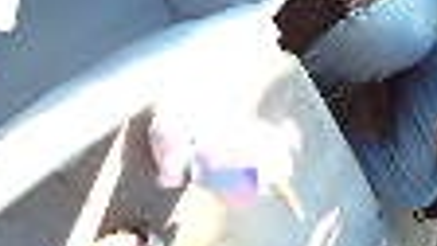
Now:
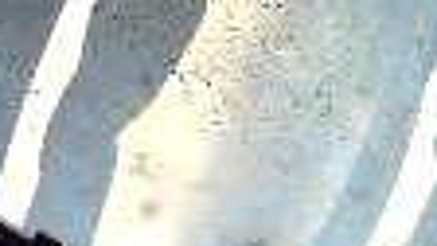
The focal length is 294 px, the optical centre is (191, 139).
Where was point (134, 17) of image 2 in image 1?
hidden
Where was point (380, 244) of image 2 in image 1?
out of view
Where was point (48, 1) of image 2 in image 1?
[51, 241]
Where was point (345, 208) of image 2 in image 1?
out of view
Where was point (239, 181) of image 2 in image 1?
out of view
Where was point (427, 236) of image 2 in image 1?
out of view
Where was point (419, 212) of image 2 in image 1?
out of view
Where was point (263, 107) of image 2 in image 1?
out of view
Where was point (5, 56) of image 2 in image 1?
out of view
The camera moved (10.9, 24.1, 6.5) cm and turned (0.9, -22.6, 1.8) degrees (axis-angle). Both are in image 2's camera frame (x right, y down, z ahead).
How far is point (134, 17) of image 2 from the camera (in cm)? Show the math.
In image 1: hidden, so can't triangulate
Depth ~ 26.0 cm
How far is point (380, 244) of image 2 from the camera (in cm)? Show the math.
In image 1: out of view, so can't triangulate
Depth ~ 35.2 cm
